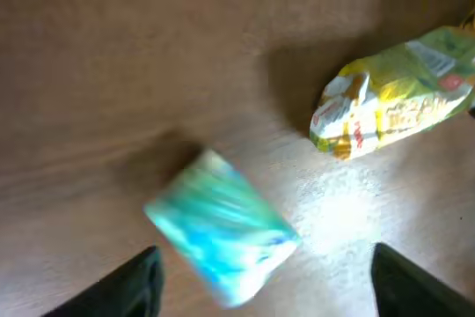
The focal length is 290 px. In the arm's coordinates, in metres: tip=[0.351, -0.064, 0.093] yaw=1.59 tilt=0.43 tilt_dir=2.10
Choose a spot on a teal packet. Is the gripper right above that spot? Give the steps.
Teal packet: at (220, 227)
Where the gripper would land: (223, 194)
Error right in the picture ≈ -0.003 m
Error up in the picture ≈ -0.016 m
Picture right, in the arm's axes = (cos(yaw), sin(yaw)) = (cos(1.59), sin(1.59)) = (-0.019, 1.000)
Picture up, in the arm's axes = (-sin(yaw), cos(yaw)) = (-1.000, -0.019)
Move = error right × picture right + error up × picture up = -0.003 × (-0.019, 1.000) + (-0.016) × (-1.000, -0.019) = (0.016, -0.003) m
Goal = tip + move = (0.351, -0.064) + (0.016, -0.003) = (0.367, -0.067) m
Length of the move = √(0.016² + (-0.003)²) = 0.016 m
Lined up (within 0.02 m)? 0.016 < 0.02, so yes
